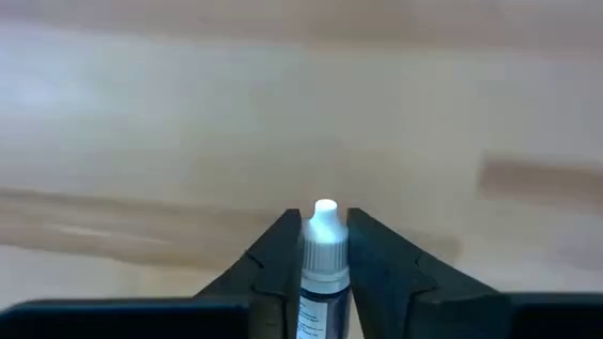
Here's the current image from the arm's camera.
(1) From this vantage point, how far off is the spot at x=164, y=182?
(a) 272 millimetres
(b) 410 millimetres
(c) 119 millimetres
(d) 180 millimetres
Solution: (c)
(2) what is the distance from camera to the spot at x=335, y=276 minus the distance to the spot at x=588, y=321
(a) 104 millimetres
(b) 59 millimetres
(c) 182 millimetres
(d) 318 millimetres
Solution: (b)
(3) How far off is the spot at x=57, y=33 from whoever took this picture?
(a) 50 millimetres
(b) 108 millimetres
Solution: (b)
(4) Find the depth of the spot at x=294, y=13.
(a) 14 millimetres
(b) 51 millimetres
(c) 27 millimetres
(d) 97 millimetres
Solution: (d)
(5) The spot at x=335, y=276 from the spot at x=57, y=33, distance?
(a) 242 millimetres
(b) 113 millimetres
Solution: (b)
